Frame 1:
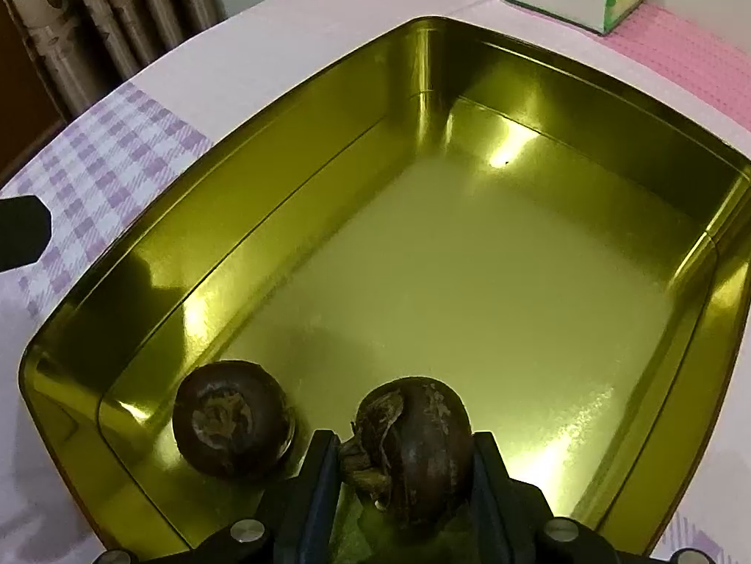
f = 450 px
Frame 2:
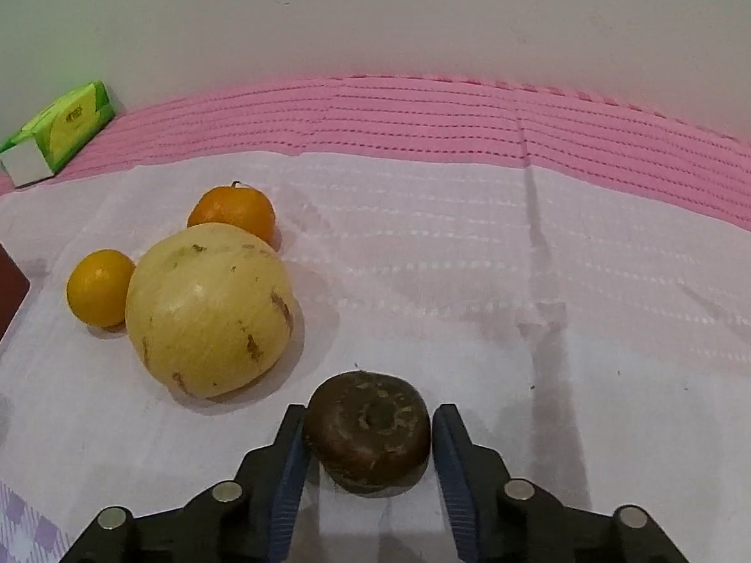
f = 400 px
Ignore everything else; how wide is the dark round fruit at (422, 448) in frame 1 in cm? 3.3
